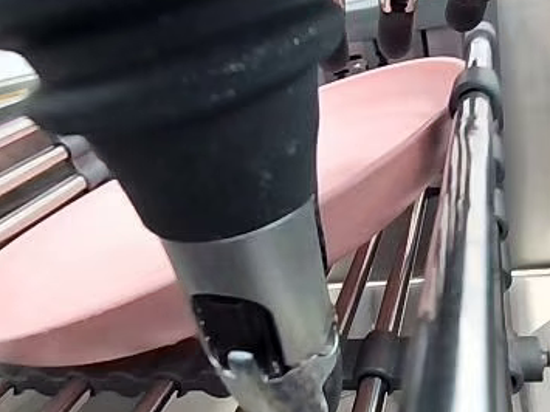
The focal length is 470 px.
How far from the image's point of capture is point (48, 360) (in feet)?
0.40

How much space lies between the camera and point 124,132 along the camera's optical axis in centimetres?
5.0

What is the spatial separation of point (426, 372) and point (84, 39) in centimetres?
5.0

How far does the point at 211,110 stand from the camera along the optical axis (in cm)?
4.9

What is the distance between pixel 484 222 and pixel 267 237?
0.119 ft

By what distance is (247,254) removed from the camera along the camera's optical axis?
62 mm

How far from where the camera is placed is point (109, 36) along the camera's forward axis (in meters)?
0.05

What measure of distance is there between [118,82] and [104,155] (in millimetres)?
10

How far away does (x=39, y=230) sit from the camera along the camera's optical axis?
243mm

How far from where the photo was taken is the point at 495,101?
4.83 inches

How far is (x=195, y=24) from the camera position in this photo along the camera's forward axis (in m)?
0.05

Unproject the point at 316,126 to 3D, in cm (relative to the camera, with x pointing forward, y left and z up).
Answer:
(6.1, -0.6, 1.0)

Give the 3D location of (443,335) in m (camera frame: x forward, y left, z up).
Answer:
(0.056, -0.021, -0.016)

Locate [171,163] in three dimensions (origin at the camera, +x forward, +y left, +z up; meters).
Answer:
(0.053, 0.011, 0.005)

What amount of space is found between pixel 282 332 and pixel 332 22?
4.4 centimetres

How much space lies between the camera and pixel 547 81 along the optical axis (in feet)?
0.91

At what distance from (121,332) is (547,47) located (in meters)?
0.28
